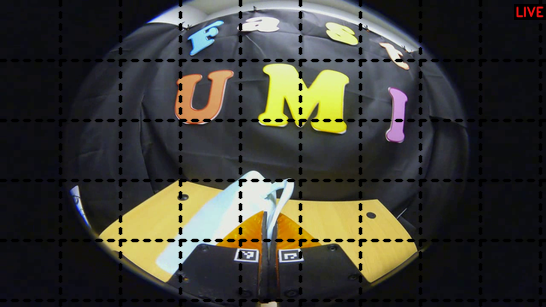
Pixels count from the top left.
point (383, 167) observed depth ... 0.48 m
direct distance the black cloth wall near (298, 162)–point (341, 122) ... 0.24 m
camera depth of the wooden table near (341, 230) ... 0.36 m
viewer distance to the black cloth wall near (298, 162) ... 0.51 m
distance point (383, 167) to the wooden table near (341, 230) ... 0.39 m
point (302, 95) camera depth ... 0.45 m
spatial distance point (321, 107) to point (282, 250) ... 0.50 m
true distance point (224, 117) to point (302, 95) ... 0.32 m
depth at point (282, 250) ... 0.06 m
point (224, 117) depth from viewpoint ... 0.49 m
